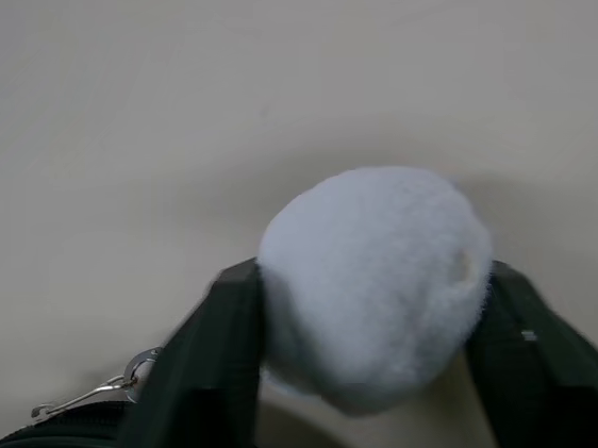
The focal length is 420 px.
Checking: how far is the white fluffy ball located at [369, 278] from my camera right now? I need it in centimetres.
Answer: roughly 7.2 cm
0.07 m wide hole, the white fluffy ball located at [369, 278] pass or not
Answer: yes
